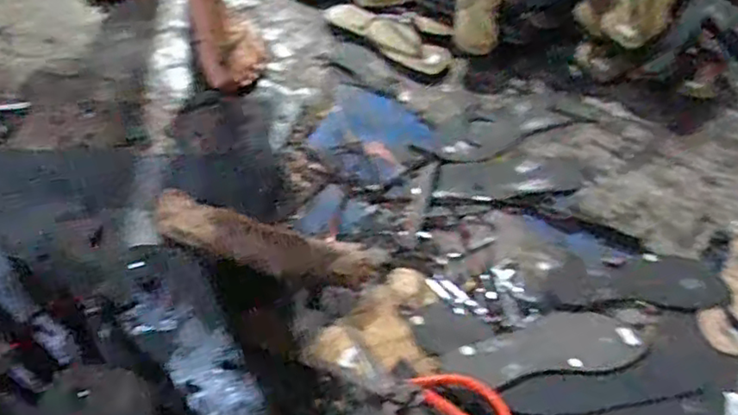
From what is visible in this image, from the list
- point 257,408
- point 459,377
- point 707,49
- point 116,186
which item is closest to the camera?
point 257,408

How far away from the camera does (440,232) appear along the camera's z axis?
82.9 centimetres

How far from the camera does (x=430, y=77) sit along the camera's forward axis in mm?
1038

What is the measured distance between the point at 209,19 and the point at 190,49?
0.060 meters

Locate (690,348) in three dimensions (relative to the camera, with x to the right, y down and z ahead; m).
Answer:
(0.352, 0.155, 0.708)

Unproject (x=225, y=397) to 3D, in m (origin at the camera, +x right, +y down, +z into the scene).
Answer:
(-0.133, 0.176, 0.592)

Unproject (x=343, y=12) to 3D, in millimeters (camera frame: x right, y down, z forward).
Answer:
(-44, -338, 1131)

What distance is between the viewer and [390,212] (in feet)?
2.778

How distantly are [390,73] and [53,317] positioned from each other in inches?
25.01

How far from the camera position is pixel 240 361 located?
24.23 inches

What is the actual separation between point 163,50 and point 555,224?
65.5cm

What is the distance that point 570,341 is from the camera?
2.368ft

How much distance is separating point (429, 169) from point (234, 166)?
0.269 m

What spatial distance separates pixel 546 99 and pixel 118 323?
0.732m

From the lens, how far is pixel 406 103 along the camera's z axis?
1008mm

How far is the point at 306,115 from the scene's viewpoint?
3.132 ft

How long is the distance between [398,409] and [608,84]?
0.695 m

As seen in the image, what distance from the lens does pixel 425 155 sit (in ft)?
3.024

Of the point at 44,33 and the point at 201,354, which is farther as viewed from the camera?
the point at 44,33

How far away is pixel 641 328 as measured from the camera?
73.4 centimetres

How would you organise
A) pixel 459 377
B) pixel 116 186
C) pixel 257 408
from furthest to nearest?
pixel 116 186 → pixel 459 377 → pixel 257 408

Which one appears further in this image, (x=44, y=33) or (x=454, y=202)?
(x=44, y=33)

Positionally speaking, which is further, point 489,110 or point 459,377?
point 489,110
